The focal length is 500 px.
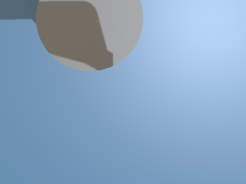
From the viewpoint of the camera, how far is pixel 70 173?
253 mm

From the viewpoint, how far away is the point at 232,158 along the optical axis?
257 millimetres

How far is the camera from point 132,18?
19.5 centimetres

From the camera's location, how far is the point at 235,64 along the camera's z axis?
23.8cm

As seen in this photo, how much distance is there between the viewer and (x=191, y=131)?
24.9 cm

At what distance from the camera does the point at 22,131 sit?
24.3 cm
